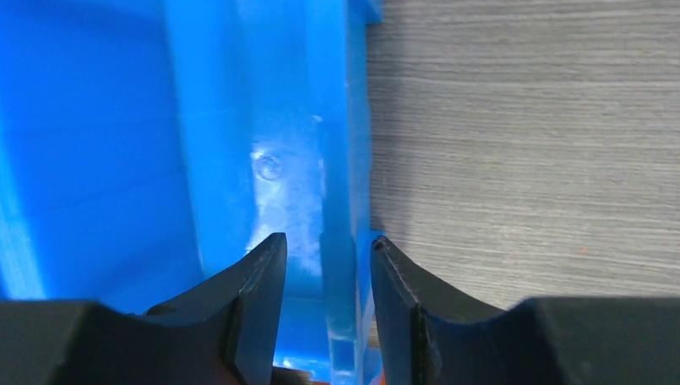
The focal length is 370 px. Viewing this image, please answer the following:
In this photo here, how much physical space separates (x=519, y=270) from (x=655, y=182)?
8.2 cm

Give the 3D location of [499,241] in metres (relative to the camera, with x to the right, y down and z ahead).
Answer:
(0.095, 0.029, 0.218)

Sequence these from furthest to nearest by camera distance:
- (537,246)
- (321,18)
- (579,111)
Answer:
(537,246), (579,111), (321,18)

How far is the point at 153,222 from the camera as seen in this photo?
0.220 m

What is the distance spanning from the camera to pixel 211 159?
247 millimetres

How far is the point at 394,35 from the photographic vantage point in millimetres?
203

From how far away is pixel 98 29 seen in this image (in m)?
0.180

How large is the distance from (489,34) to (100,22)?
200 mm

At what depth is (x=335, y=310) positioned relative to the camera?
6.04 inches

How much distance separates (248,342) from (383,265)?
4.5 cm

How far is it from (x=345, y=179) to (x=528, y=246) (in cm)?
13.9

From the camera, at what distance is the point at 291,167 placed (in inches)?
9.24

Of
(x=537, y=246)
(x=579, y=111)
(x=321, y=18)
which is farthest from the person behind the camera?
(x=537, y=246)

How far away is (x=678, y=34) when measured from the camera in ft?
0.574

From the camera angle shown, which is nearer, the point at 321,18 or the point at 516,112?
the point at 321,18

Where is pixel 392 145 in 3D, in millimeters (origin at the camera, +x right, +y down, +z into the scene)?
(31, -28, 219)

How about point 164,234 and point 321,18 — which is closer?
point 321,18

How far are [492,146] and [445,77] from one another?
4.7 centimetres

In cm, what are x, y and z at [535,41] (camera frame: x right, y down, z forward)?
(10.0, -7.7, 18.9)

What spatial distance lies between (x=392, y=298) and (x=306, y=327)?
0.493 feet

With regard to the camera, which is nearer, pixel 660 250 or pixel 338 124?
pixel 338 124

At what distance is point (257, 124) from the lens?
0.768 feet

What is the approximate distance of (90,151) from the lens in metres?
0.179
